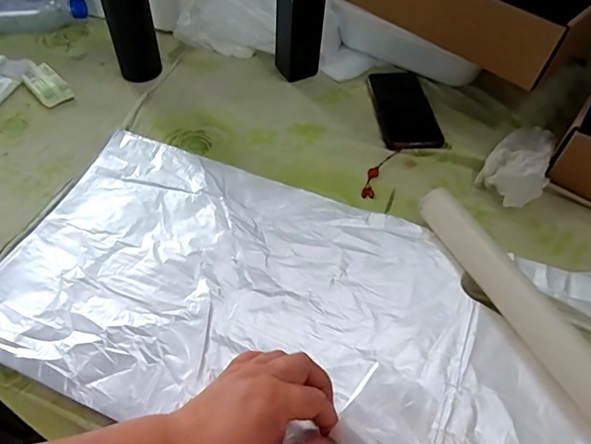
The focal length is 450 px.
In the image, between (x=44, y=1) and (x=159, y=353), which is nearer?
(x=159, y=353)

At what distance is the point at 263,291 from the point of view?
1.465 ft

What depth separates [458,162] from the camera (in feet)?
1.965

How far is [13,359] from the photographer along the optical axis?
390 millimetres

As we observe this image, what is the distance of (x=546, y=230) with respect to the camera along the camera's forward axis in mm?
536

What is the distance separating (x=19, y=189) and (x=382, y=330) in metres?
0.465

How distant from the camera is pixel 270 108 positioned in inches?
25.73

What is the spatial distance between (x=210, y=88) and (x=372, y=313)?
0.434 metres

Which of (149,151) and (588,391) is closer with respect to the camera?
(588,391)

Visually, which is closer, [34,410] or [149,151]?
[34,410]

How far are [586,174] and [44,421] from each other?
669mm

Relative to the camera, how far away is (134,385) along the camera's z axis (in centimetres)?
38.2

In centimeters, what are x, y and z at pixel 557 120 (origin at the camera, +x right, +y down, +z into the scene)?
(37.3, -14.5, 66.1)

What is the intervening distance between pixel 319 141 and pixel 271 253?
203mm

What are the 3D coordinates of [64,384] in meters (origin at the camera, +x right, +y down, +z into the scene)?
(-0.203, 0.143, 0.379)

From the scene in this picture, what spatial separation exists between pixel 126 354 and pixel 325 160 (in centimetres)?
33.7

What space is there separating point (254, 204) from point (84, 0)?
56.5 cm

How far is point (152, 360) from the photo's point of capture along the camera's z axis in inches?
15.59

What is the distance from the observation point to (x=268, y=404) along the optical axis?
1.018 ft

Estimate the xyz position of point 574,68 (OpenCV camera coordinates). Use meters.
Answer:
(0.451, -0.248, 0.753)

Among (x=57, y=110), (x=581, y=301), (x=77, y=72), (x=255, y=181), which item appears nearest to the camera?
(x=581, y=301)

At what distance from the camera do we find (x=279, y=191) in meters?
0.535

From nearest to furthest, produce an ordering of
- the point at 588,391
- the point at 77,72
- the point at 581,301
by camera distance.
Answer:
the point at 588,391 → the point at 581,301 → the point at 77,72
